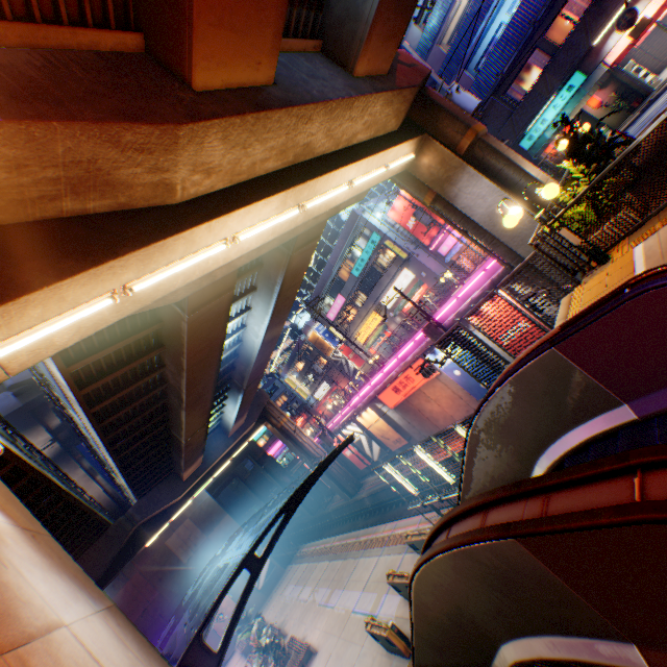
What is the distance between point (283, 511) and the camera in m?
13.7

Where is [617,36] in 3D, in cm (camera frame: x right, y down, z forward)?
(1509, -1575, 1772)

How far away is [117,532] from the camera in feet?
87.6

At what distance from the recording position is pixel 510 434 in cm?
409

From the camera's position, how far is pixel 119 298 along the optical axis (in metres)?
5.57

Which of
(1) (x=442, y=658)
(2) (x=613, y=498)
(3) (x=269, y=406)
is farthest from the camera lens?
(3) (x=269, y=406)

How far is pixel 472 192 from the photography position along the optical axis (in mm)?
13234

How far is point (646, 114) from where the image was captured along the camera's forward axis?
1647 centimetres

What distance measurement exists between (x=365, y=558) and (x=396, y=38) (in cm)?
2657

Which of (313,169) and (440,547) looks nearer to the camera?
(440,547)

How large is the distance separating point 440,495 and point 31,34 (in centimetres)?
1672

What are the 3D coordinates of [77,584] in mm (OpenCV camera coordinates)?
(-3437, 3367, 4480)

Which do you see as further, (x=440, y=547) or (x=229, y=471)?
(x=229, y=471)

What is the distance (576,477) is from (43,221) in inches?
278

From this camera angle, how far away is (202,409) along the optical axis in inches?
778

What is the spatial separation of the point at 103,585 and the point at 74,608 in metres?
31.4

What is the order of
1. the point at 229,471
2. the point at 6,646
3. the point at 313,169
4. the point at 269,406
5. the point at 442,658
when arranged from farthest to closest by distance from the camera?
the point at 229,471
the point at 269,406
the point at 313,169
the point at 442,658
the point at 6,646

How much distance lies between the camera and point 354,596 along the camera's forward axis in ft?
64.0

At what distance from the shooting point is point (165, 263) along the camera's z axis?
611 centimetres

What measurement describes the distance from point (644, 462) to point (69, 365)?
13429 mm

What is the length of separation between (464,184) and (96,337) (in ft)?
47.3

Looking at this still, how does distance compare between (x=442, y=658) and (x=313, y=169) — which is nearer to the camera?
(x=442, y=658)

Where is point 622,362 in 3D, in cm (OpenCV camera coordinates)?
(255, 25, 294)
